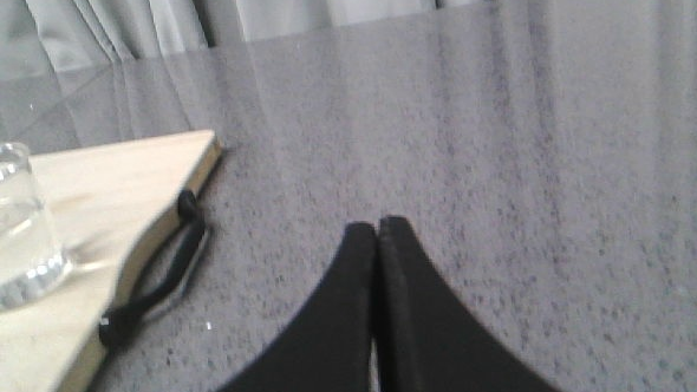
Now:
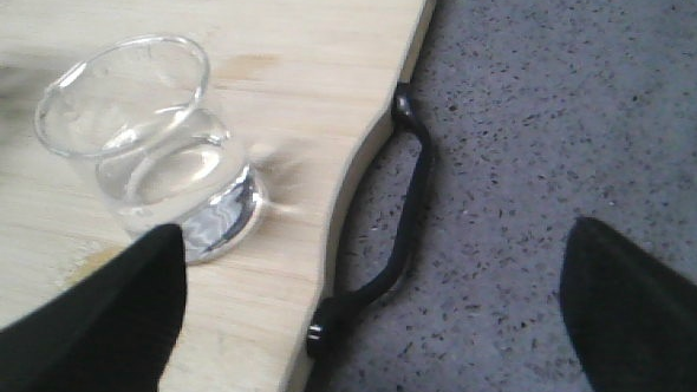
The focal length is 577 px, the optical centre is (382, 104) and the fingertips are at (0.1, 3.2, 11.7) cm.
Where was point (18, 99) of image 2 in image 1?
out of view
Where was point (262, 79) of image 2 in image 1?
[79, 207]
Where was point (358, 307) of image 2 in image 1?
[141, 310]
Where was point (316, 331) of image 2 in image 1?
[106, 322]
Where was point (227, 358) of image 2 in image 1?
[38, 345]
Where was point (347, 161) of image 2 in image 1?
[139, 233]
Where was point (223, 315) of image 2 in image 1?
[36, 327]
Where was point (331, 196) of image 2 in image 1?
[124, 253]
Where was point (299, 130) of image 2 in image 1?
[104, 226]
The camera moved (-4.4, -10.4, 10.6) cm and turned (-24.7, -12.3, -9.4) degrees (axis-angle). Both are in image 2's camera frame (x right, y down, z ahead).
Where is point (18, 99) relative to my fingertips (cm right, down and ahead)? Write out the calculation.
Same point in image 1: out of view, so can't triangulate
Estimated depth ≈ 26.5 cm
Right of the camera ≈ -16.5 cm
Down from the camera ≈ -0.2 cm
From the fingertips = (right, down, depth) - fingertips = (-16.5, -0.2, 26.5) - (0.1, 3.2, 11.7) = (-16.6, -3.4, 14.8) cm
Between the fingers? no
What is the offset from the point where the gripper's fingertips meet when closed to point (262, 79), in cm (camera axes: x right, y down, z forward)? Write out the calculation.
Same point in image 1: (79, 207)
Lens distortion: small
Corrected for the turn = (79, 207) rotated by (24.7, 12.3, 9.4) degrees = (225, -83)
Shift in y = -83 - 79 = -162 px
Pixels from centre = -83 - 104 = -187 px
Depth = (focal length · move down - pixels from centre · move ahead) / shift = (577 · (-10.4) - (-187) · 10.6) / (-162) = (-6000.8 - (-1982.2)) / (-162) = -4018.6 / (-162) = 24.8 cm
Right of the camera = (x - centre x) · depth / focal length = (262 - 382) · 24.8 / 577 = -5.2 cm
Down from the camera = (y - centre y) · depth / focal length = (79 - 104) · 24.8 / 577 = -1.1 cm
From the fingertips = (right, down, depth) - fingertips = (-5.2, -1.1, 24.8) - (0.1, 3.2, 11.7) = (-5.3, -4.3, 13.1) cm
Between the fingers? no
